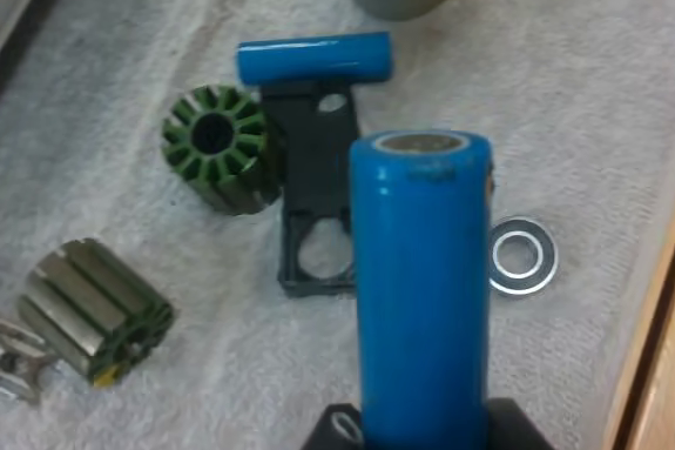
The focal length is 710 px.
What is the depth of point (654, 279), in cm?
27.5
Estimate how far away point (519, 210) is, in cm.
28.7
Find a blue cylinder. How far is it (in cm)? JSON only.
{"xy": [420, 183], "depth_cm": 7.2}
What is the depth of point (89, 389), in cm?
28.5
